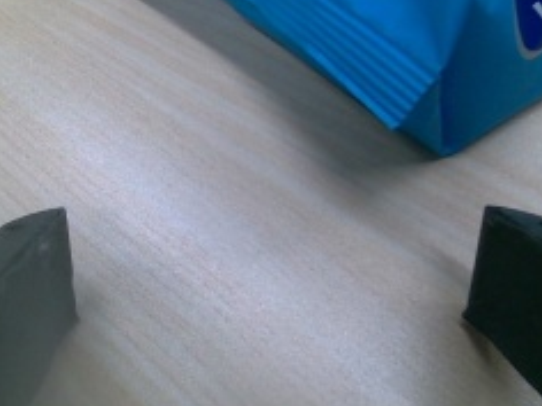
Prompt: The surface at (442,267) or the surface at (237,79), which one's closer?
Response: surface at (442,267)

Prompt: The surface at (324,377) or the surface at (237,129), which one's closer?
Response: surface at (324,377)

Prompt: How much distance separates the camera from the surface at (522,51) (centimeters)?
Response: 11.0

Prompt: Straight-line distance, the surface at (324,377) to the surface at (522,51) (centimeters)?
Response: 7.9

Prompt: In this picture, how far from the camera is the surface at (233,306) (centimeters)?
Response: 10.3

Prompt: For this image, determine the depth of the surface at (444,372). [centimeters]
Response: 10.0

